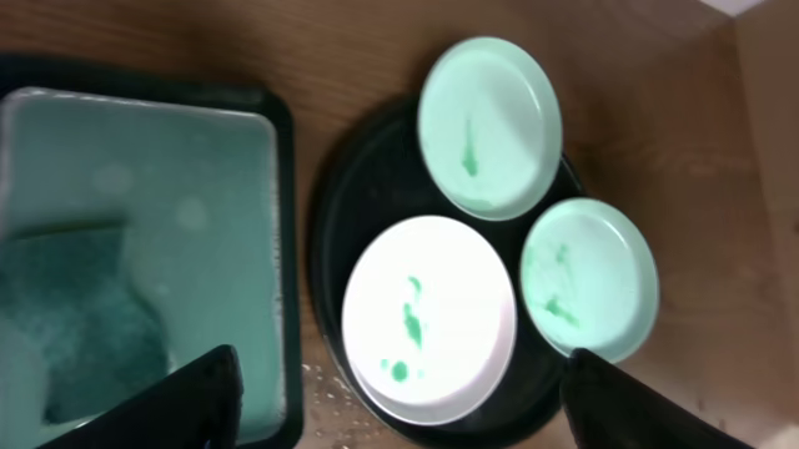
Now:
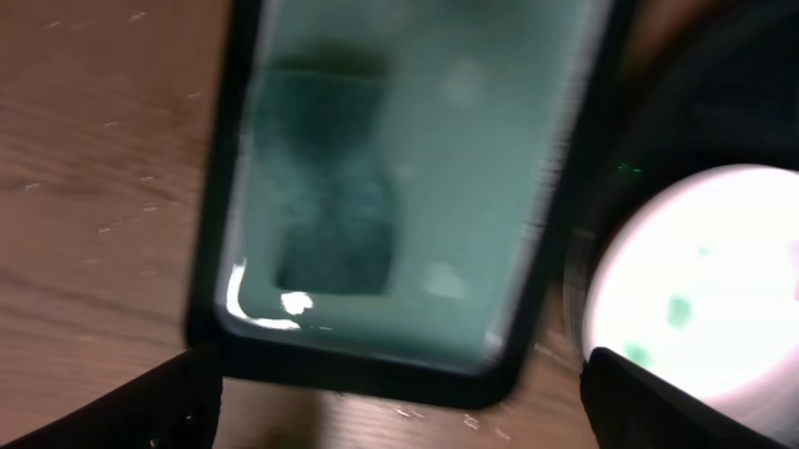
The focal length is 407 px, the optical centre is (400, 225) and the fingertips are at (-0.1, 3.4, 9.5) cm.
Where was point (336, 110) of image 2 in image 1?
[81, 258]
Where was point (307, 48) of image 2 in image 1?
[44, 217]
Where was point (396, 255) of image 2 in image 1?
[167, 355]
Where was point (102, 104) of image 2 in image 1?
out of view
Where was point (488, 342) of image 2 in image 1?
[279, 403]
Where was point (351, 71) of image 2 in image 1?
[90, 226]
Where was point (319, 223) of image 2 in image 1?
[82, 350]
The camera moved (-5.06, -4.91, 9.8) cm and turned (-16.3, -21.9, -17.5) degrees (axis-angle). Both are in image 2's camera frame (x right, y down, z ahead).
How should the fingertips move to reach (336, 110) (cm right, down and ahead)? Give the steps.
Match in image 1: (81, 258)
Lens distortion: too large to triangulate
Estimated depth ≈ 21.8 cm
Right of the camera = (x - centre x) * depth / focal length = (336 - 400) * 21.8 / 407 = -3.4 cm
Down from the camera = (y - centre y) * depth / focal length = (110 - 225) * 21.8 / 407 = -6.2 cm
Offset = (right, down, depth) - fingertips = (-3.4, -6.2, 21.8) - (-0.1, 3.4, 9.5) = (-3.3, -9.6, 12.3) cm
If I closed now, would that point be between the fingertips? no
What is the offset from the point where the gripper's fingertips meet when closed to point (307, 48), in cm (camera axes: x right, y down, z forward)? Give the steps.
Match in image 1: (44, 217)
Lens distortion: small, but the point shifts too little to triangulate reliably
Estimated depth ≈ 20.9 cm
Right of the camera = (x - centre x) * depth / focal length = (307 - 400) * 20.9 / 407 = -4.8 cm
Down from the camera = (y - centre y) * depth / focal length = (48 - 225) * 20.9 / 407 = -9.1 cm
Offset = (right, down, depth) - fingertips = (-4.8, -9.1, 20.9) - (-0.1, 3.4, 9.5) = (-4.7, -12.5, 11.4) cm
If I closed now, would that point be between the fingertips? no
